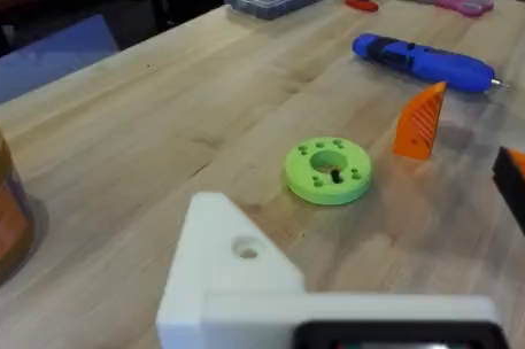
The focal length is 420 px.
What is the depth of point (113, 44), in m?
1.635
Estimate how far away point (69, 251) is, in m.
0.361
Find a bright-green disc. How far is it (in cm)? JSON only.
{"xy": [321, 184], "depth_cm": 40.1}
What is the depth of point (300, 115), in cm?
52.7
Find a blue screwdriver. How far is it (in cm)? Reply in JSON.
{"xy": [435, 66], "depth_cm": 56.2}
